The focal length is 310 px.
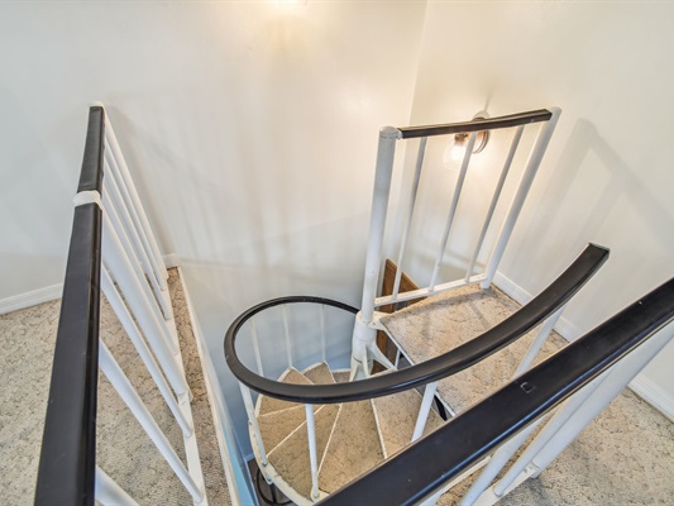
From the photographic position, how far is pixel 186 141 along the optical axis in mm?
1669

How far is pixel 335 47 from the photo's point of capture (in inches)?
69.7

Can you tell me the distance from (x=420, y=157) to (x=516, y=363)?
1123 millimetres

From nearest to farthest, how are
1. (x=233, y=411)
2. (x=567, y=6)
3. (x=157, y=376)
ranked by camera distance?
1. (x=157, y=376)
2. (x=567, y=6)
3. (x=233, y=411)

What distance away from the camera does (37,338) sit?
143cm

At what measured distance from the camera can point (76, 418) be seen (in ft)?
1.19

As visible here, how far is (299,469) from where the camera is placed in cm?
193

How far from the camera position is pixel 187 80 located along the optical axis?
154 cm

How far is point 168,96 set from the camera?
5.02 feet

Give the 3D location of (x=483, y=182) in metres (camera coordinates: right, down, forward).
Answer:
(0.87, -0.42, 1.90)

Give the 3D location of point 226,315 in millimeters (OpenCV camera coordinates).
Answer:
(-854, 482, 2395)

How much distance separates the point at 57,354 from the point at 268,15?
1733 mm

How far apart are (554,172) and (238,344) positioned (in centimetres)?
246

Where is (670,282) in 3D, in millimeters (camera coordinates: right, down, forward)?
(665, 59, 650)

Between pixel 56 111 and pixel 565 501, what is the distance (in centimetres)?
251

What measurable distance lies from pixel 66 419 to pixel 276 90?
1.78 metres

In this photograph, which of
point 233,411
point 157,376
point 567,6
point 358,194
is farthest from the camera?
point 233,411

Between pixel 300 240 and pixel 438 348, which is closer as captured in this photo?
pixel 438 348

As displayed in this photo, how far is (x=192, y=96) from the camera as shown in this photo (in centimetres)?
158

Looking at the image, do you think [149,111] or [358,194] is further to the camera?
[358,194]

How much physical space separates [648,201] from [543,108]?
0.60 metres

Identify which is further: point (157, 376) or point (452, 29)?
point (452, 29)

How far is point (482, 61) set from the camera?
67.8 inches
